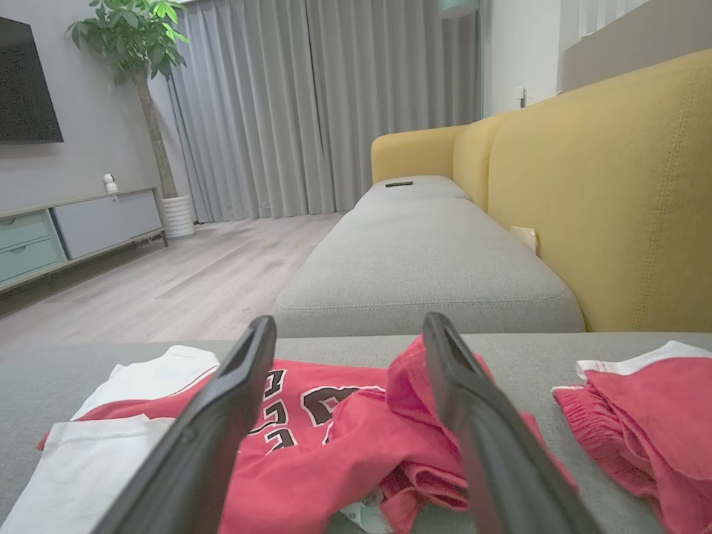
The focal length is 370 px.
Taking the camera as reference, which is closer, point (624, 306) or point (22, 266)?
point (624, 306)

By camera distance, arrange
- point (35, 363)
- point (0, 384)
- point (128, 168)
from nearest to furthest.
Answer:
1. point (0, 384)
2. point (35, 363)
3. point (128, 168)

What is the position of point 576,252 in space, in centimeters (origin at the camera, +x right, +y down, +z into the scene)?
(40.5, -2.6, 68.3)

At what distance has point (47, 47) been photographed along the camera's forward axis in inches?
97.23

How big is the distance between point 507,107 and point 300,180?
210.8 centimetres

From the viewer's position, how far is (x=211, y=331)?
1.367 metres

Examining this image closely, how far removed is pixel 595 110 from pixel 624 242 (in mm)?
263

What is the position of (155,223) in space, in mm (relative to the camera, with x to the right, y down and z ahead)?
(-1624, -351, 2929)

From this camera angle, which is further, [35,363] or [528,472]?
[35,363]

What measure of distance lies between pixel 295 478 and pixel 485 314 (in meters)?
0.474

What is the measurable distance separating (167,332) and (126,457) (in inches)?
51.49

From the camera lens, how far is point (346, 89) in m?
3.584

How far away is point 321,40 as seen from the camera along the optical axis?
3.487 meters

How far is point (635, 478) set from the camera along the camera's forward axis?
200mm

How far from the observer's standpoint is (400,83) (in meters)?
3.519

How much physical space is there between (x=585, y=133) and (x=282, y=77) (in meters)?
3.516

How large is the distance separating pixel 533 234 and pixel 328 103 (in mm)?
3195

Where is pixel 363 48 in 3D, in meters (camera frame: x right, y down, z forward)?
(0.061, -1.986, 3.473)

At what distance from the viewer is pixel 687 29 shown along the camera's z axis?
32.88 inches

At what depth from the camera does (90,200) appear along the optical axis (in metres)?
2.299

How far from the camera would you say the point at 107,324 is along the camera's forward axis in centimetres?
154.5

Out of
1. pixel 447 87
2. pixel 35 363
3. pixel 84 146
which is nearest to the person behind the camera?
pixel 35 363

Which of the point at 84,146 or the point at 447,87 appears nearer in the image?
the point at 84,146
